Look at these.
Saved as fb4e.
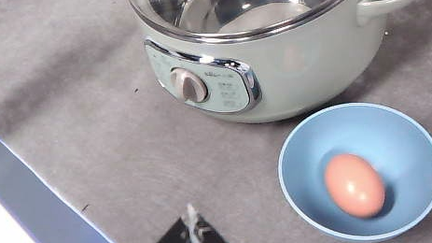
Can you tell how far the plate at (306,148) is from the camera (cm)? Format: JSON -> {"result_cm": 37.3}
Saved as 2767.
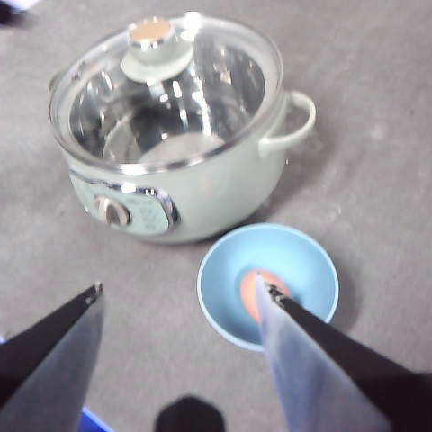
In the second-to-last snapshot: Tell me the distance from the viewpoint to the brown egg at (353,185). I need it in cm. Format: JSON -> {"result_cm": 34.4}
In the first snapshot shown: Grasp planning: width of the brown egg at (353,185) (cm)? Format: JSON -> {"result_cm": 5.6}
